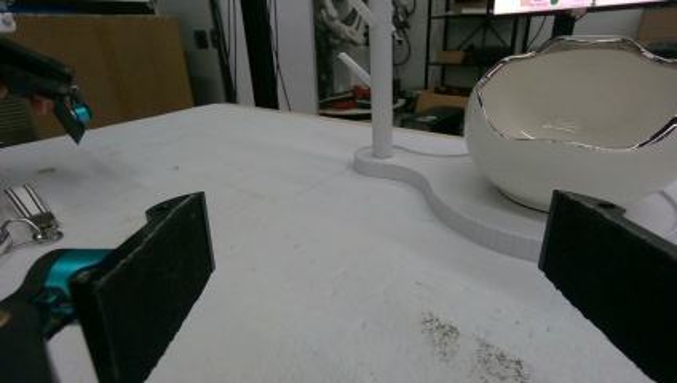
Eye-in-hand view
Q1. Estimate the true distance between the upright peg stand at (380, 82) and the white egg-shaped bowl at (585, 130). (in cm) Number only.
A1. 16.7

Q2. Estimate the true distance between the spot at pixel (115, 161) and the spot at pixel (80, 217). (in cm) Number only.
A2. 15.4

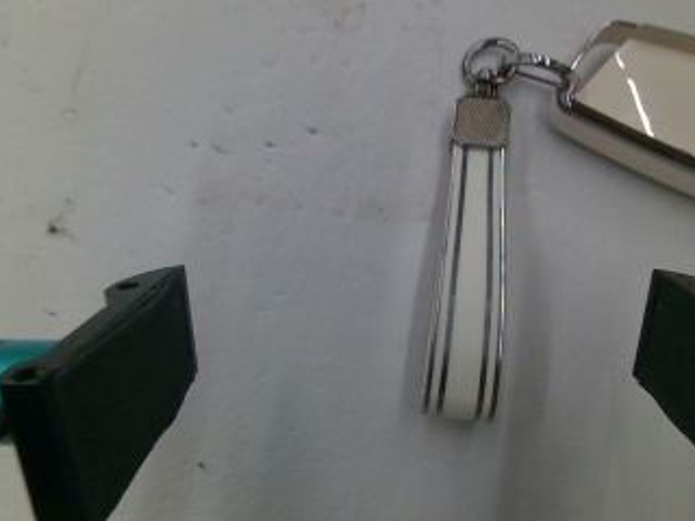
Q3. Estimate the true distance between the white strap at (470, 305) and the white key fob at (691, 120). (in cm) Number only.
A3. 7.9

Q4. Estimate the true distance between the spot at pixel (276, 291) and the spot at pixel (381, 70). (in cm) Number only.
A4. 7.8

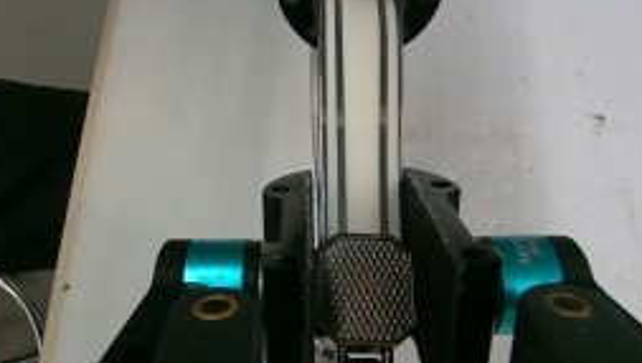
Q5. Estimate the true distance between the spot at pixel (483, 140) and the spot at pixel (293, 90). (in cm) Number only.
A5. 10.0

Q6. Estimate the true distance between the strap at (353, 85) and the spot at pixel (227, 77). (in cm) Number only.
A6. 18.3

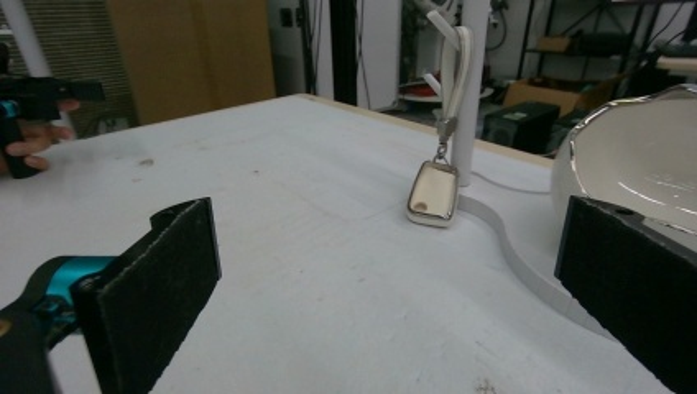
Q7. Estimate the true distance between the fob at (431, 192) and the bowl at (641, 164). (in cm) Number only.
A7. 15.3

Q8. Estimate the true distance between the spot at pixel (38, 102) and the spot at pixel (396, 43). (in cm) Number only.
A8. 242.6

